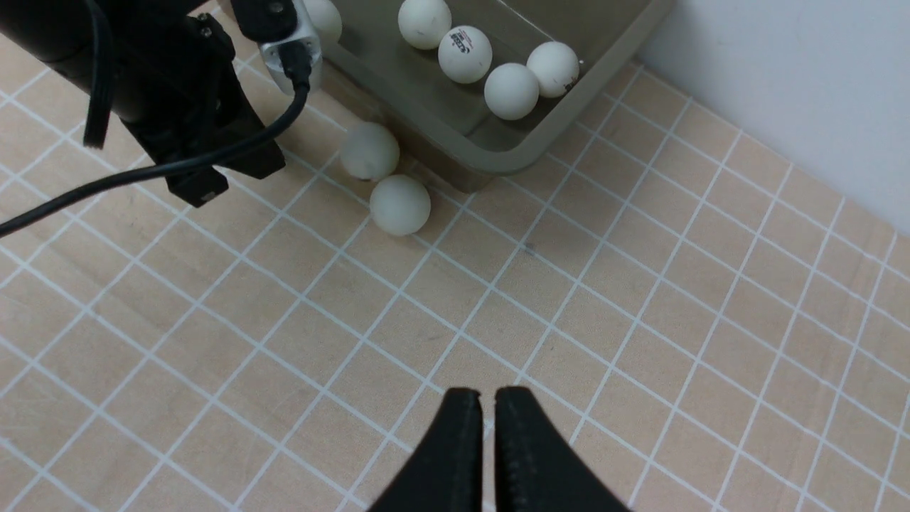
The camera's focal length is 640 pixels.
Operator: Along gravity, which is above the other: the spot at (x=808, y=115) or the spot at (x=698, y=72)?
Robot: the spot at (x=808, y=115)
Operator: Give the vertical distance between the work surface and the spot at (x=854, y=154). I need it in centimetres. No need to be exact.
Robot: ~4 cm
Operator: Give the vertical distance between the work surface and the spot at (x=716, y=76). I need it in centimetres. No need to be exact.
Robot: ~3 cm
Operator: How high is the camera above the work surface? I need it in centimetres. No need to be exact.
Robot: ~40 cm
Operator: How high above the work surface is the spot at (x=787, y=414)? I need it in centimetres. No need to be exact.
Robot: ~0 cm
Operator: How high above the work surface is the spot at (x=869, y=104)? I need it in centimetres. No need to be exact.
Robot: ~8 cm
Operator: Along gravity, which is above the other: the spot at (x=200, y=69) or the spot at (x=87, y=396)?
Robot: the spot at (x=200, y=69)
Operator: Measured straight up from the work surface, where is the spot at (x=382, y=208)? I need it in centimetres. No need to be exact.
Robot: ~2 cm
